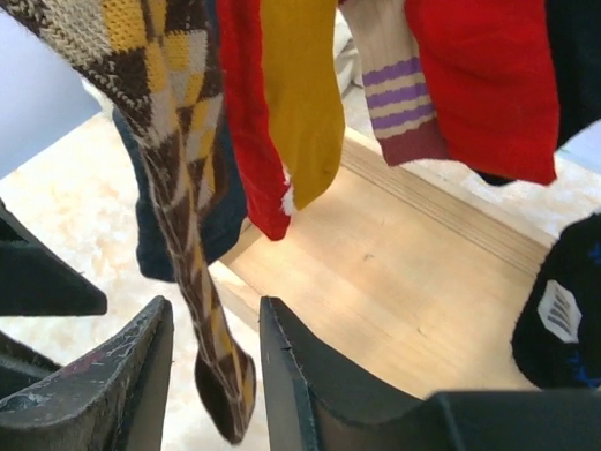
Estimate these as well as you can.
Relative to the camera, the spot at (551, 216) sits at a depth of 56.8 centimetres.
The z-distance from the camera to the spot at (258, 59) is 23.5 centimetres.
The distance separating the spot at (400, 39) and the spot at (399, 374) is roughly 28.0 centimetres.
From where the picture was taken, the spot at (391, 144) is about 39.7 centimetres away.
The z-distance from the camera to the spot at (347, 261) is 52.5 centimetres.
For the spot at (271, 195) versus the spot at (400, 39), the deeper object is the spot at (400, 39).
